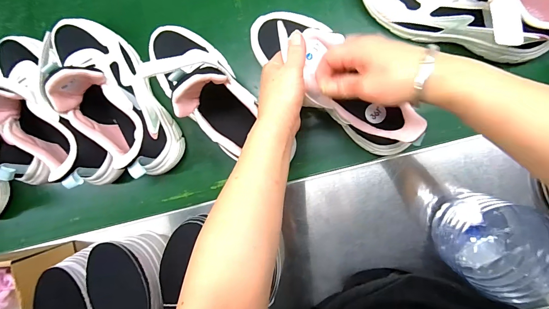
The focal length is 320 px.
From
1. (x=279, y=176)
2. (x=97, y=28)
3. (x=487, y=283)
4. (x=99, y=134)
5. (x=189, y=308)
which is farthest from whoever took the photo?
(x=97, y=28)

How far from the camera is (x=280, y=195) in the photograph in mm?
309

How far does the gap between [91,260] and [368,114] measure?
401 mm

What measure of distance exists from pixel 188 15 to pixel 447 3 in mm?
355

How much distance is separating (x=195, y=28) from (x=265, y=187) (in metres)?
0.312

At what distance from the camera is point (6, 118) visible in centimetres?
41.7

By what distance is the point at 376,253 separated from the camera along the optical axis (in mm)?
429

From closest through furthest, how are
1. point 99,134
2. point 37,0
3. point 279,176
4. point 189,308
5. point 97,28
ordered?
1. point 189,308
2. point 279,176
3. point 99,134
4. point 97,28
5. point 37,0

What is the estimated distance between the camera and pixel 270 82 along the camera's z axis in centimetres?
32.1

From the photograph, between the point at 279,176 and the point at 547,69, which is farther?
the point at 547,69

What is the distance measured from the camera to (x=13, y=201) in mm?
525

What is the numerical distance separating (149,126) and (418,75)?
1.079ft

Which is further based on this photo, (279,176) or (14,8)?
(14,8)

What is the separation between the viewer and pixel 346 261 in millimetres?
432

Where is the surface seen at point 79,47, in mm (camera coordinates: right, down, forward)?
(-279, -152, 452)

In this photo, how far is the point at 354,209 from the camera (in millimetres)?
431

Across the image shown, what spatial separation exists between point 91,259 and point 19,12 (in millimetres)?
427

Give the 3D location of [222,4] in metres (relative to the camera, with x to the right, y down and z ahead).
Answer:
(-0.079, -0.225, 0.475)

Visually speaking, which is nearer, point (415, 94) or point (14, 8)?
point (415, 94)

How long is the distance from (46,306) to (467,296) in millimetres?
485

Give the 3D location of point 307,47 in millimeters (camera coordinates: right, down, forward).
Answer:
(36, -119, 352)

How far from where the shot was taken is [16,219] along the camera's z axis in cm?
53.7

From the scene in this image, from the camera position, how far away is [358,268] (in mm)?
430
